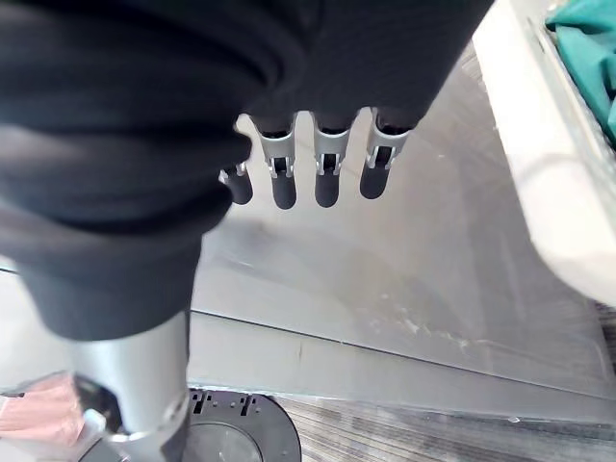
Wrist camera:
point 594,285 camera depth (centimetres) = 14
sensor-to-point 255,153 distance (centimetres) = 24
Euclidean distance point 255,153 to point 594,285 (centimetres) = 22
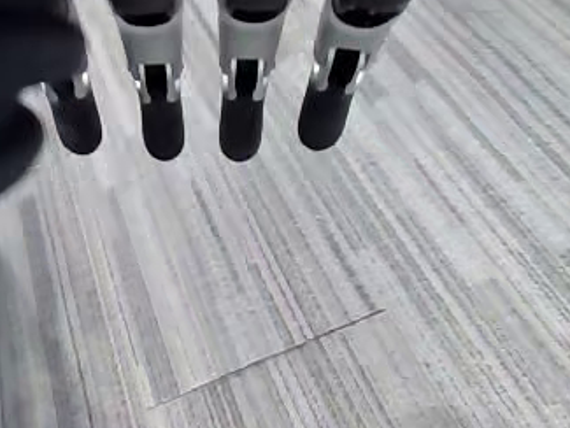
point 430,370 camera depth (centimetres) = 56
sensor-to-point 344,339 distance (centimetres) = 59
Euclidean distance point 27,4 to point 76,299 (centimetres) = 67
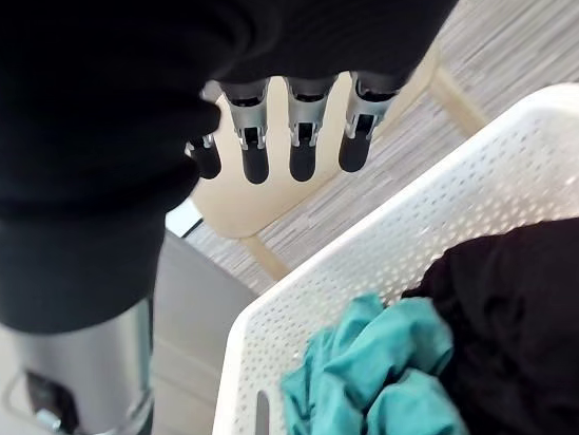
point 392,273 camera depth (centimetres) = 34
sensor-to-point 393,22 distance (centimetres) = 7
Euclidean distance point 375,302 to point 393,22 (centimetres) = 28
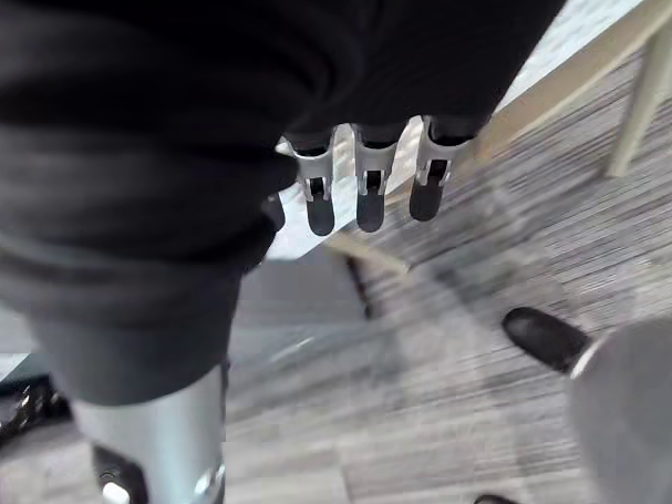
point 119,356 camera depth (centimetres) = 7
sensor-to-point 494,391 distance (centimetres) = 57
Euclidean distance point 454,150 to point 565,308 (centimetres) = 54
